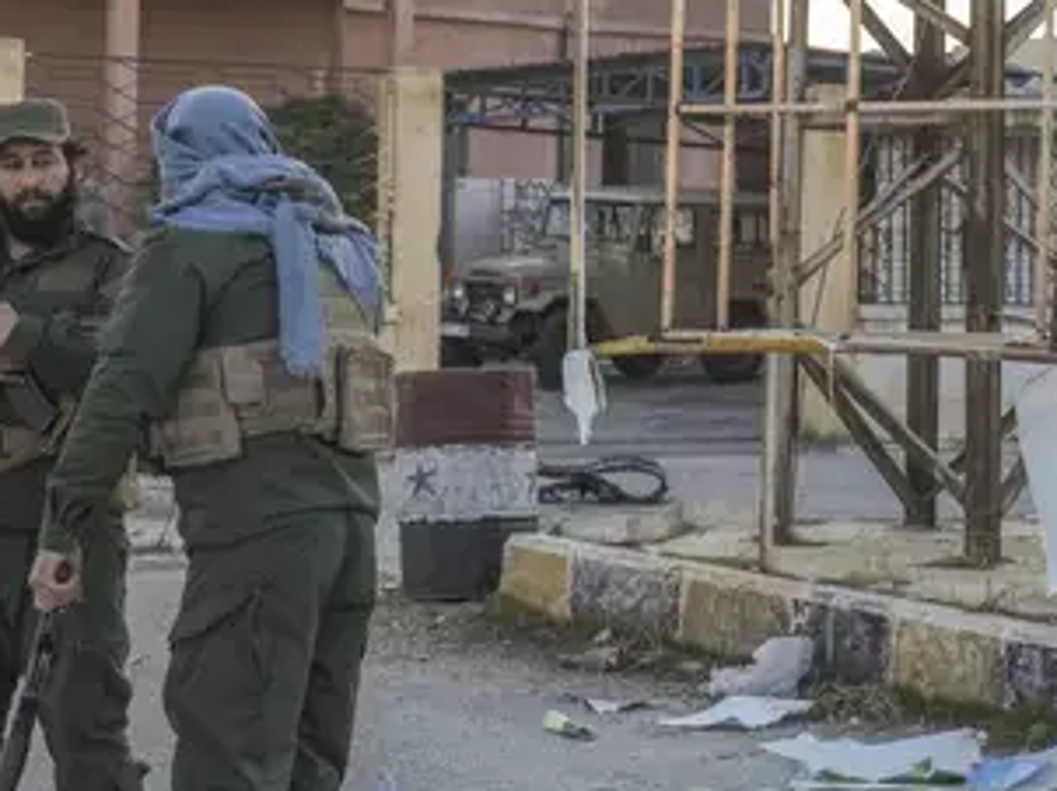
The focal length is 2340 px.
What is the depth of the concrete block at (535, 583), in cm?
837.5
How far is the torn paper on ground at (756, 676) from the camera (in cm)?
718.0
